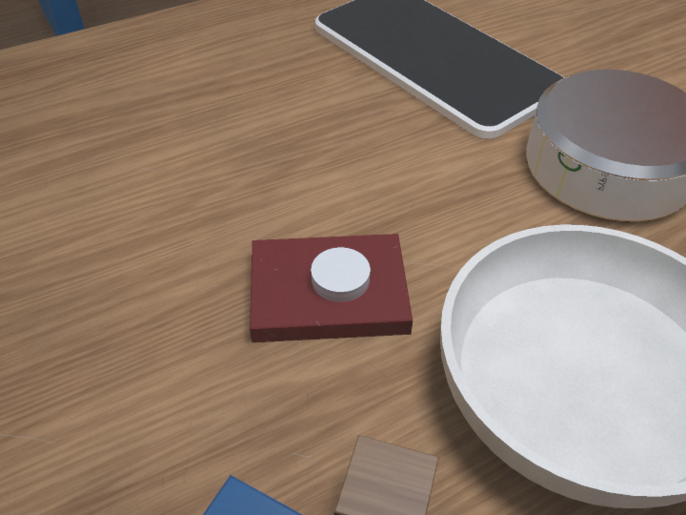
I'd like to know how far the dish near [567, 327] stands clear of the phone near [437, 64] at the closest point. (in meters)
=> 0.097m
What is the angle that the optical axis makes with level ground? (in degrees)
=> 48 deg
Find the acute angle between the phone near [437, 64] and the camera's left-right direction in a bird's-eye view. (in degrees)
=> 50 deg
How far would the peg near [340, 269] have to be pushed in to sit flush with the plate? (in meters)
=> 0.007m
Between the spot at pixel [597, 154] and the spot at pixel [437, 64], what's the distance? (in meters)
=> 0.133m
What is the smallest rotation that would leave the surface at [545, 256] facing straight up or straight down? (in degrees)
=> 72 deg
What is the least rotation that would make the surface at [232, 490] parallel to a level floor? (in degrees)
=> 0 deg
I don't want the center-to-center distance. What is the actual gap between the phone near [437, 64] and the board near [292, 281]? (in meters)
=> 0.094m
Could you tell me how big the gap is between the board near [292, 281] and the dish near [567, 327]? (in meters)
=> 0.015m
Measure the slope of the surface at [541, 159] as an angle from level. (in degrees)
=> 90 deg
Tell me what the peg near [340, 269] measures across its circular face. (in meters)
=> 0.025m
